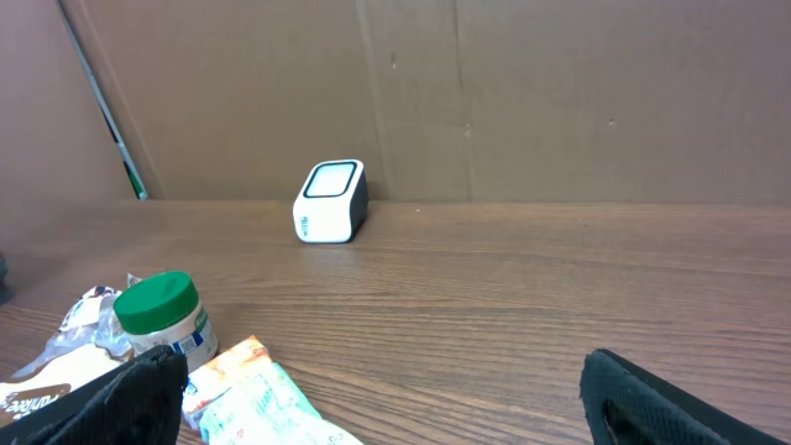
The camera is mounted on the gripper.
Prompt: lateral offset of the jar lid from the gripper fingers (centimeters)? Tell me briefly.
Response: Looks like 20.4 cm to the left.

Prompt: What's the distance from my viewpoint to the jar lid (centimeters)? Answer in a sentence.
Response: It's about 34.4 cm away.

